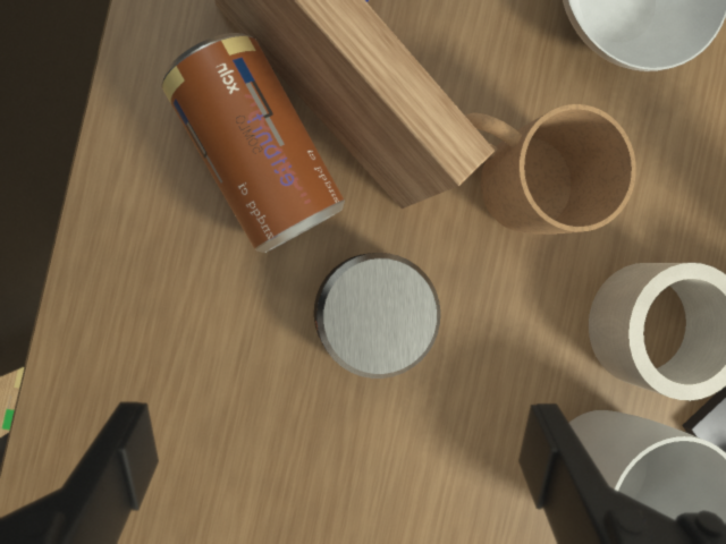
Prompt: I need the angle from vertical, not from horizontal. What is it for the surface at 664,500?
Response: 7 deg

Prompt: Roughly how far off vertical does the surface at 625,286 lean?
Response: 0 deg

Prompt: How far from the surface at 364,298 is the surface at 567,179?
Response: 18.9 cm

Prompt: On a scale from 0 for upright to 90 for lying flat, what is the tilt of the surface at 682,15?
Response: 51 deg

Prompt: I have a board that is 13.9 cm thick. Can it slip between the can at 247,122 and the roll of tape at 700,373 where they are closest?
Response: yes

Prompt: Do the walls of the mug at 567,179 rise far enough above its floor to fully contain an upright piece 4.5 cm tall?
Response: yes

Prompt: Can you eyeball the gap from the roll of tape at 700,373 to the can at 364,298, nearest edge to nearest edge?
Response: 13.2 cm

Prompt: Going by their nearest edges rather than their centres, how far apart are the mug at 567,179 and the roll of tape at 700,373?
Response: 6.0 cm

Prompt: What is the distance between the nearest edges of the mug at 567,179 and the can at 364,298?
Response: 7.2 cm

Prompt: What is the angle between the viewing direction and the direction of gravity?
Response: 10 deg

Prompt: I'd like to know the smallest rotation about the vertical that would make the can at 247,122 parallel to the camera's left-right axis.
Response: 61 deg

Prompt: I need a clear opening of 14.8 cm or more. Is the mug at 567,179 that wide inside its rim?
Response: no

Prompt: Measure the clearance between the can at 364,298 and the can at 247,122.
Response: 3.2 cm

